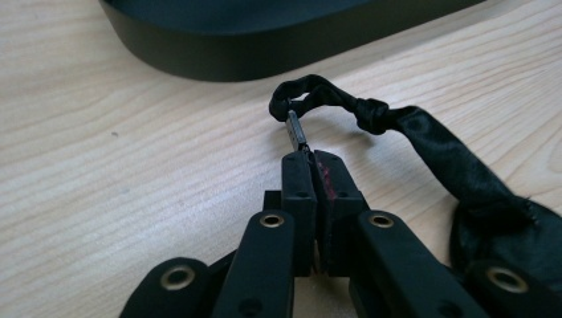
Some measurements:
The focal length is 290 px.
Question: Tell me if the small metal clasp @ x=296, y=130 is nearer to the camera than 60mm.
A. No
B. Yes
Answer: A.

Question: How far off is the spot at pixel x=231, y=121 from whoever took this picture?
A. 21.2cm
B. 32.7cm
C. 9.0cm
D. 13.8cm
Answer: D.

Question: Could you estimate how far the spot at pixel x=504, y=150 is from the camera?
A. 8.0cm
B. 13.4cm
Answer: B.

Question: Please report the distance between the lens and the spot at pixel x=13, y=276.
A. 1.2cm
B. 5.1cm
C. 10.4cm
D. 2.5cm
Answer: C.

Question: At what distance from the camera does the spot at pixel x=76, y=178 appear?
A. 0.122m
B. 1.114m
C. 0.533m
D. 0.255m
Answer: A.

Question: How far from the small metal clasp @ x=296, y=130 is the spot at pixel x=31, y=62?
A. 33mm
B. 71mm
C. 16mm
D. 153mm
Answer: D.

